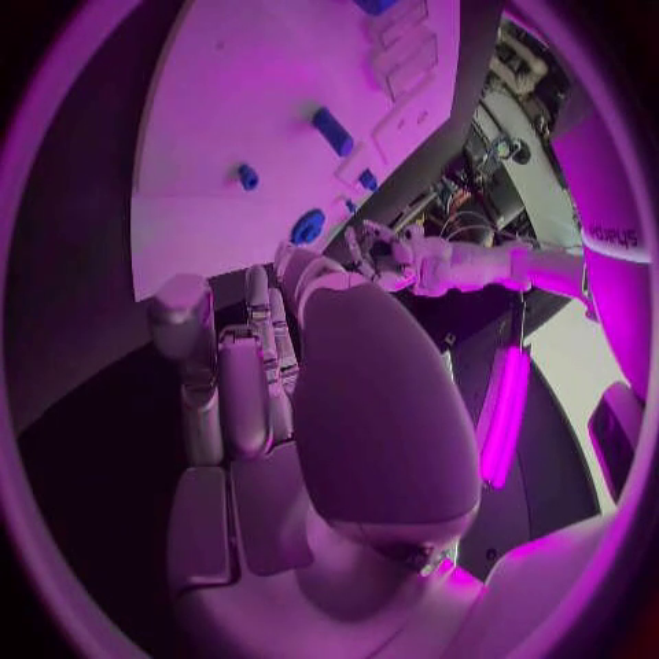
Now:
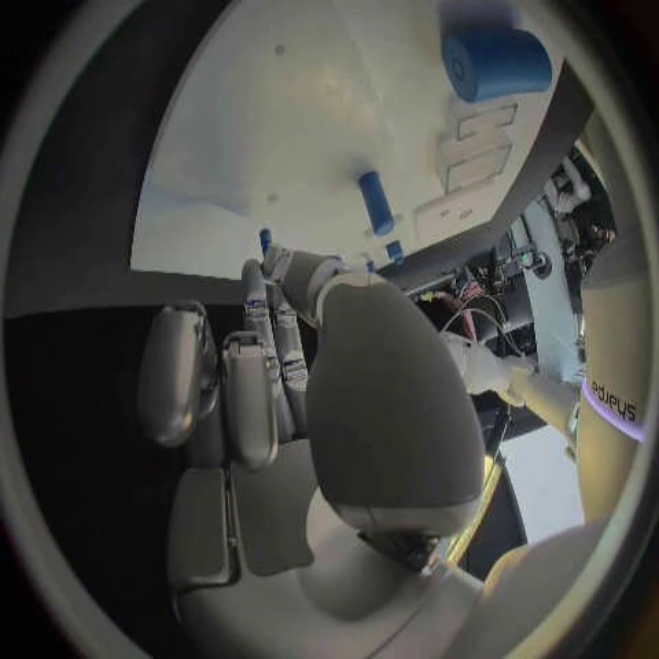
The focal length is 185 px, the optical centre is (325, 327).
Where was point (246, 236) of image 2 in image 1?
[231, 215]
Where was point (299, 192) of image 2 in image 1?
[266, 152]
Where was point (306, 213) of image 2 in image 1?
[277, 170]
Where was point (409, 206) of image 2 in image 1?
[366, 130]
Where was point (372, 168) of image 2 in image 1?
[321, 104]
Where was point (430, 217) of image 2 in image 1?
[389, 133]
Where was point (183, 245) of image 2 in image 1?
[177, 246]
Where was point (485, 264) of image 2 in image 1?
[461, 166]
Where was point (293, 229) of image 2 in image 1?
[270, 191]
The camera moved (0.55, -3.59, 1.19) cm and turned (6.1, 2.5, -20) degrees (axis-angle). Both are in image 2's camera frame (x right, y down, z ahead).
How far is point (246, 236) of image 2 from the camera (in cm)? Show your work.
Match in image 1: (231, 215)
Lens distortion: too large to triangulate
Estimated depth ≈ 16.3 cm
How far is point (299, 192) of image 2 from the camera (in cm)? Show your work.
Match in image 1: (266, 152)
Lens distortion: too large to triangulate
Estimated depth ≈ 13.3 cm
